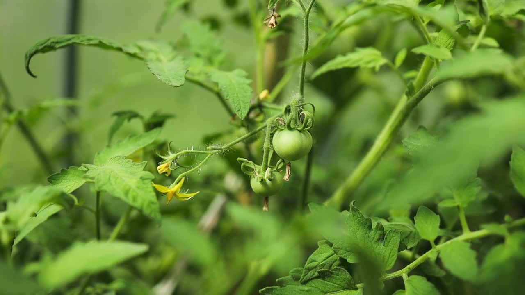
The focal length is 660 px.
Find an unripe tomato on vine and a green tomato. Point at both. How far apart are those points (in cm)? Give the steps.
Unripe tomato on vine: at (294, 134), depth ~ 37.7 cm
Green tomato: at (292, 144), depth ~ 37.5 cm
Offset across the image ~ 0.6 cm
Depth offset = 37.7 - 37.5 = 0.2 cm
Straight-line distance = sqrt(offset across the image**2 + depth offset**2) = sqrt(0.6**2 + 0.2**2) = 0.6 cm
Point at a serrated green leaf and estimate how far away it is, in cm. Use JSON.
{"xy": [75, 41], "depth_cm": 38.8}
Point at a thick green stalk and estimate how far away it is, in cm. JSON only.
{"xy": [380, 144], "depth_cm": 45.0}
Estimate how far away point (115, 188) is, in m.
0.342
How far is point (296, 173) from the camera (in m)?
0.572
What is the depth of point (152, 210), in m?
0.336
